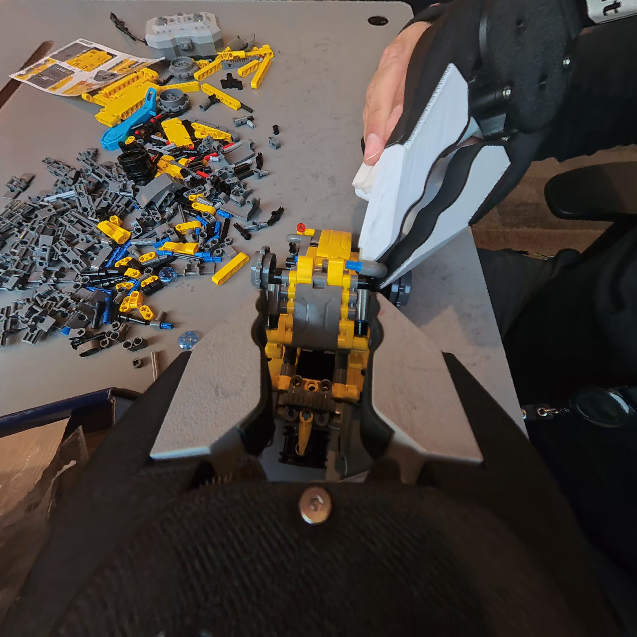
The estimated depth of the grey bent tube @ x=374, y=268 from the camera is 138 millimeters.
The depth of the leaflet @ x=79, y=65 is 394 millimeters.
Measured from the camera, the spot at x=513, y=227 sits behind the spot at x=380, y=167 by 1012 millimeters.
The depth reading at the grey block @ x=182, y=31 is 371 millimeters.
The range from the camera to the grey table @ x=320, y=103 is 359 millimeters.
